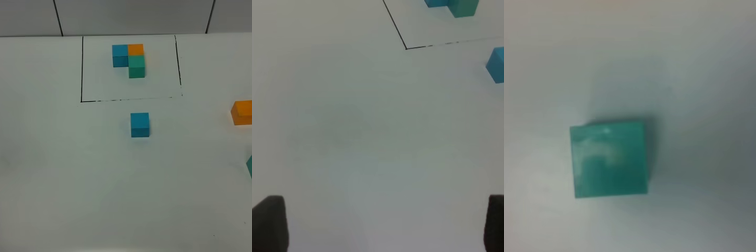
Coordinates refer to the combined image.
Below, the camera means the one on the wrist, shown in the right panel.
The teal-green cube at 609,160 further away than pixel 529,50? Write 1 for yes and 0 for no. 0
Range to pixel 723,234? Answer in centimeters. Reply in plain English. In this image, the depth of pixel 723,234 is roughly 25.9 cm.
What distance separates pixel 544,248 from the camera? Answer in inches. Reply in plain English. Along the camera's viewing axis, pixel 544,248 is 10.4 in out.
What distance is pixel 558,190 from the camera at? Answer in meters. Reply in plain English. From the lens, pixel 558,190 is about 0.265 m away.
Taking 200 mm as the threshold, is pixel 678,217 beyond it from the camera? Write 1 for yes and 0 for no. 1
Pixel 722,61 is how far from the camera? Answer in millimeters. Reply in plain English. The distance from the camera to pixel 722,61 is 264 mm.
